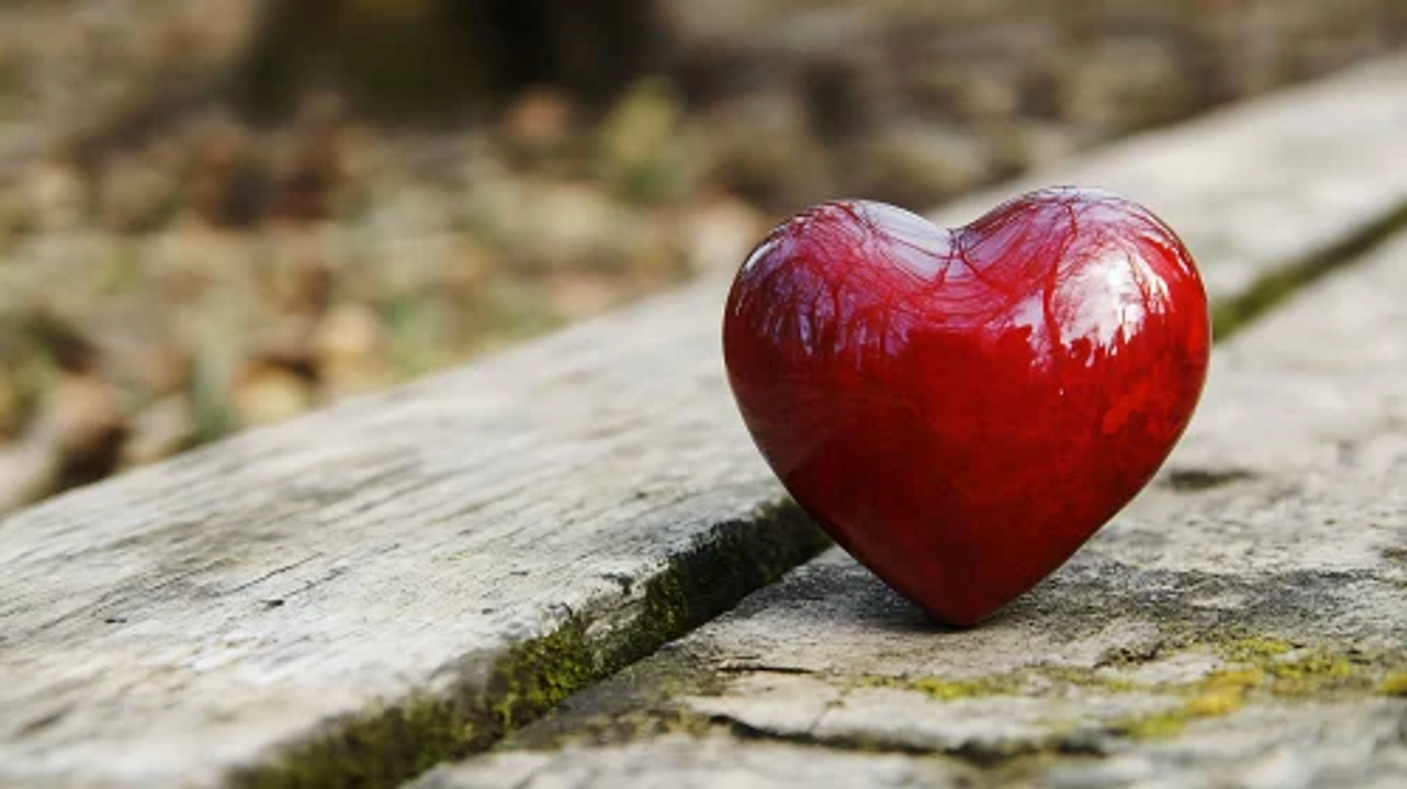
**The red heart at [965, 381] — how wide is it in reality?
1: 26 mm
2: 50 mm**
2

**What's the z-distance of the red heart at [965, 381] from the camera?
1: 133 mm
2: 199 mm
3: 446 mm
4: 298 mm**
4

